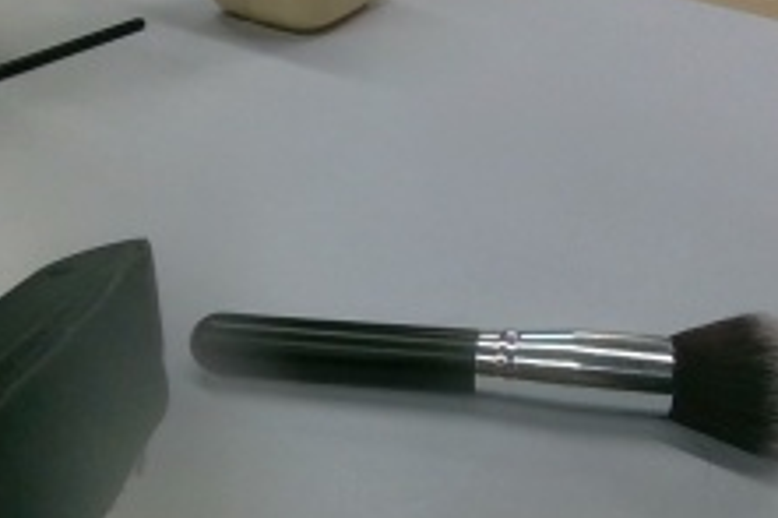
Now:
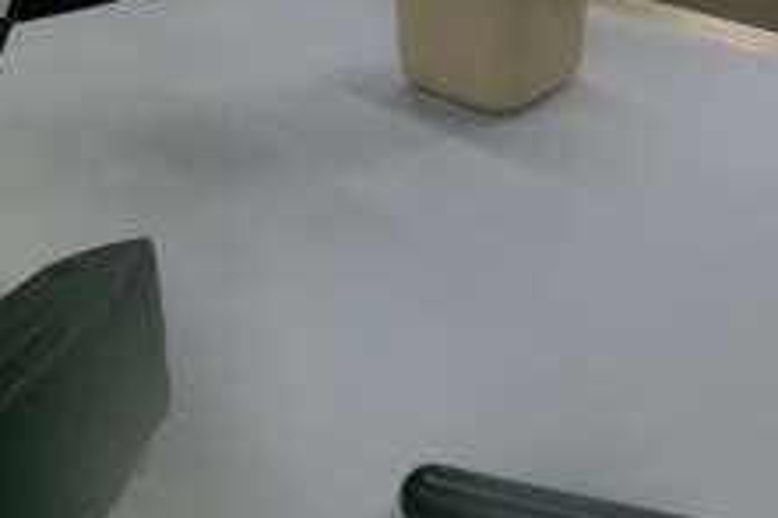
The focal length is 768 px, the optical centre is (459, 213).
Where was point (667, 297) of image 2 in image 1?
[453, 172]
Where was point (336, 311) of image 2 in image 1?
[139, 209]
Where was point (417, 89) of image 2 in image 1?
[228, 15]
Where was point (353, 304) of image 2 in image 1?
[157, 202]
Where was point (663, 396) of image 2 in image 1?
[442, 249]
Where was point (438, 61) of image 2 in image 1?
out of view
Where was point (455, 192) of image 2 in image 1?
[262, 101]
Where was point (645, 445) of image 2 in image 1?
[423, 288]
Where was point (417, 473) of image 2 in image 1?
[204, 321]
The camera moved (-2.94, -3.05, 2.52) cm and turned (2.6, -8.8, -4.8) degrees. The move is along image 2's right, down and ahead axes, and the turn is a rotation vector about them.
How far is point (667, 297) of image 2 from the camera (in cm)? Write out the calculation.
Same point in image 1: (453, 172)
Lens distortion: small
Without the rotation = (453, 172) rotated by (-2.6, 8.8, 4.8) degrees = (574, 211)
Parallax in x = 574 - 667 = -93 px
Pixels from centre = 574 - 459 = 115 px
Depth = (focal length * move right - pixels from centre * move ahead) / parallax = (768 * (-2.94) - 115 * 2.52) / (-93) = (-2257.92 - 289.8) / (-93) = -2547.72 / (-93) = 27.4 cm
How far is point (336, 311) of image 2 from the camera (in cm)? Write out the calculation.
Same point in image 1: (139, 209)
Lens distortion: small
Without the rotation = (139, 209) rotated by (-2.6, 8.8, 4.8) degrees = (270, 223)
Parallax in y = 223 - 311 = -88 px
Pixels from centre = 223 - 213 = 10 px
Depth = (focal length * move down - pixels from centre * move ahead) / parallax = (768 * (-3.05) - 10 * 2.52) / (-88) = (-2342.4 - 25.2) / (-88) = -2367.6 / (-88) = 26.9 cm
